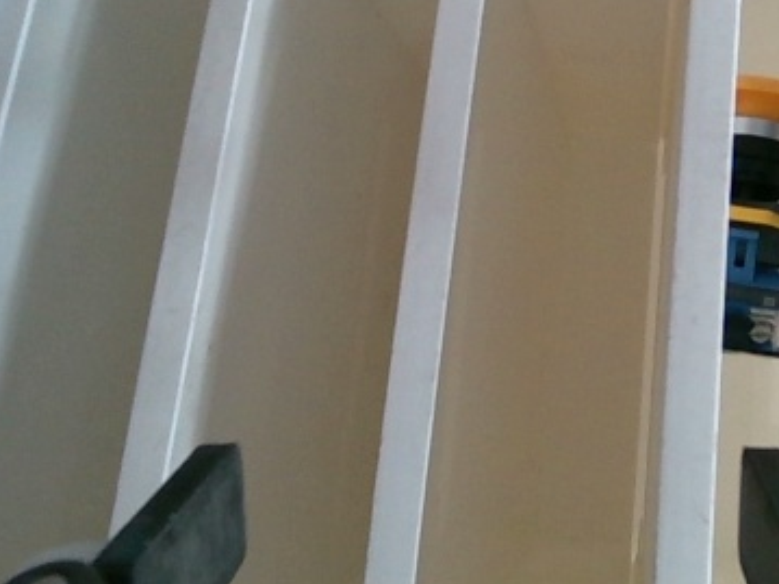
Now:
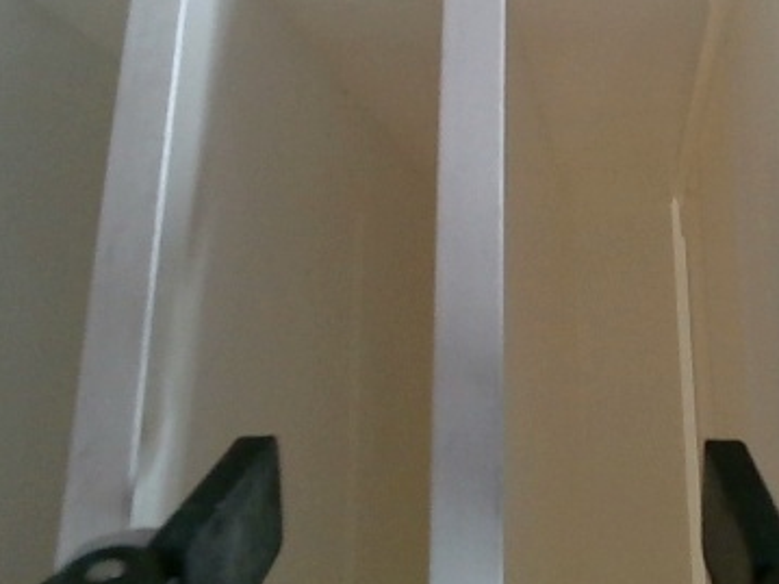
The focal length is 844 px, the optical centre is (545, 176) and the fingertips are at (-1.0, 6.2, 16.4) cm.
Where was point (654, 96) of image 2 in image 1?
[633, 41]
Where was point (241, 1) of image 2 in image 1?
out of view
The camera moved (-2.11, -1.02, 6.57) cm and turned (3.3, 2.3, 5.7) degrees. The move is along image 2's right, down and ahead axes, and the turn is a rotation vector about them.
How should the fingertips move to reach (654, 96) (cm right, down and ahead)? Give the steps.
Match in image 1: (633, 41)
Lens distortion: small
Corrected for the turn = (633, 41) rotated by (-3.3, -2.3, -5.7) degrees = (587, 84)
Shift in x = 587 − 654 = -67 px
Pixels from centre = 587 − 545 = 42 px
Depth = (focal length × move right − pixels from centre × move ahead) ÷ shift = (844 × (-2.11) − 42 × 6.57) ÷ (-67) = (-1780.84 − 275.94) ÷ (-67) = -2056.78 ÷ (-67) = 30.7 cm
Right of the camera = (x − centre x) × depth ÷ focal length = (654 − 545) × 30.7 ÷ 844 = 4.0 cm
Down from the camera = (y − centre y) × depth ÷ focal length = (96 − 176) × 30.7 ÷ 844 = -2.9 cm
Offset = (right, down, depth) − fingertips = (4.0, -2.9, 30.7) − (-1.0, 6.2, 16.4) = (5.0, -9.1, 14.3) cm
Between the fingers? no
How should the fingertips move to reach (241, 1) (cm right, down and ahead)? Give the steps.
Match in image 1: out of view, so can't triangulate
Depth by eye ≈ 19.7 cm
Right of the camera = (x − centre x) × depth ÷ focal length = (241 − 545) × 19.7 ÷ 844 = -7.1 cm
Down from the camera = (y − centre y) × depth ÷ focal length = (1 − 176) × 19.7 ÷ 844 = -4.1 cm
Offset = (right, down, depth) − fingertips = (-7.1, -4.1, 19.7) − (-1.0, 6.2, 16.4) = (-6.1, -10.3, 3.3) cm
Between the fingers? no
